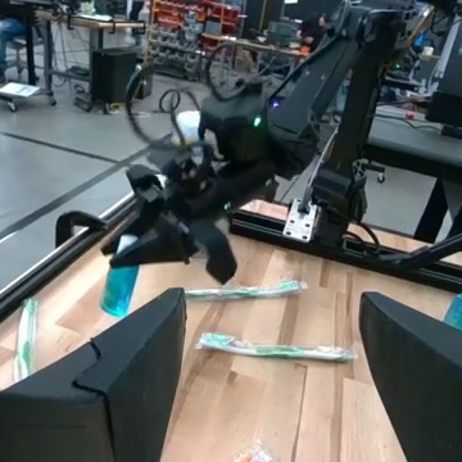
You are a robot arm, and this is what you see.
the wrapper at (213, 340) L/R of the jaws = Left
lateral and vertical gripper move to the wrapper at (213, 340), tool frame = Left: 3.9 centimeters and down: 24.1 centimeters
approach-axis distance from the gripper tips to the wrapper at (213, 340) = 34.1 centimeters
